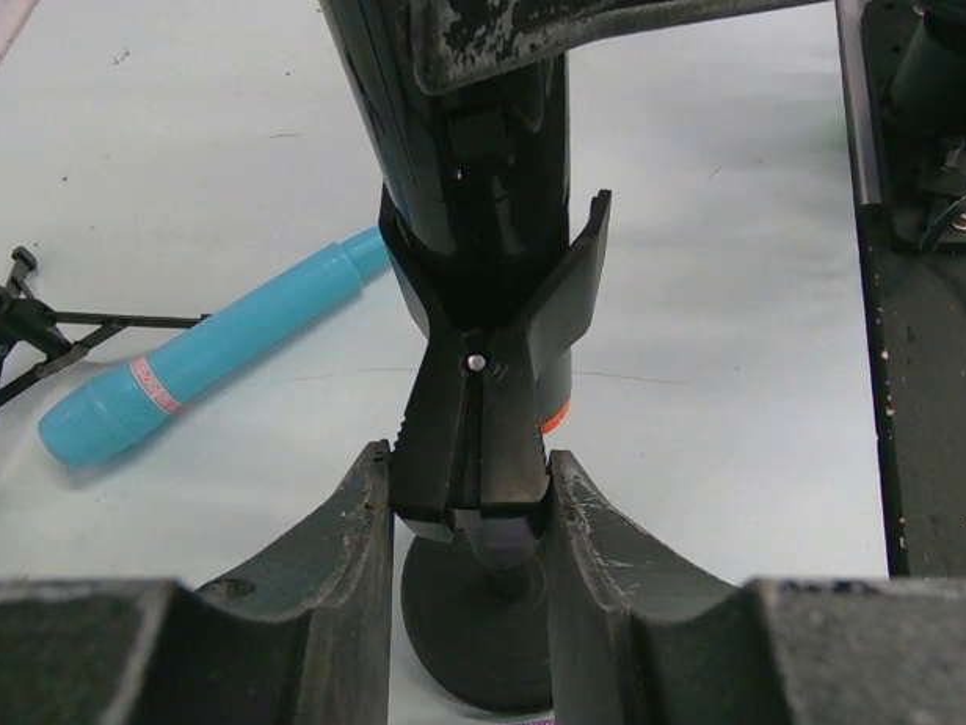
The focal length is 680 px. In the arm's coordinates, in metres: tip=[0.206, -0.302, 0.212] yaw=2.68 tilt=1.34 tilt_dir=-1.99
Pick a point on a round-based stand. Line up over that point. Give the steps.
Round-based stand: at (475, 608)
Going straight down, the gripper lands at: (480, 463)
Offset right in the image ≈ -0.041 m
Offset up in the image ≈ -0.003 m
Image right, in the arm's axes = (cos(yaw), sin(yaw)) = (cos(2.68), sin(2.68)) = (-0.895, 0.445)
Image up, in the arm's axes = (-sin(yaw), cos(yaw)) = (-0.445, -0.895)
Move = offset right · image right + offset up · image up = -0.041 · (-0.895, 0.445) + (-0.003) · (-0.445, -0.895) = (0.038, -0.016) m
Target = tip + move = (0.206, -0.302) + (0.038, -0.016) = (0.244, -0.318) m
Distance to move = √(0.038² + (-0.016)²) = 0.041 m
Lined up before moving (within 0.02 m)? 0.041 ≥ 0.02, so no
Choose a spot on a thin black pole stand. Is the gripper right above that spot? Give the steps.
Thin black pole stand: at (10, 317)
Going straight down, the gripper lands at: (480, 463)
Offset right in the image ≈ -0.301 m
Offset up in the image ≈ 0.156 m
Image right, in the arm's axes = (cos(yaw), sin(yaw)) = (cos(2.68), sin(2.68)) = (-0.895, 0.445)
Image up, in the arm's axes = (-sin(yaw), cos(yaw)) = (-0.445, -0.895)
Move = offset right · image right + offset up · image up = -0.301 · (-0.895, 0.445) + 0.156 · (-0.445, -0.895) = (0.200, -0.274) m
Target = tip + move = (0.206, -0.302) + (0.200, -0.274) = (0.406, -0.576) m
Distance to move = √(0.200² + (-0.274)²) = 0.339 m
Lined up (within 0.02 m)? 0.339 ≥ 0.02, so no
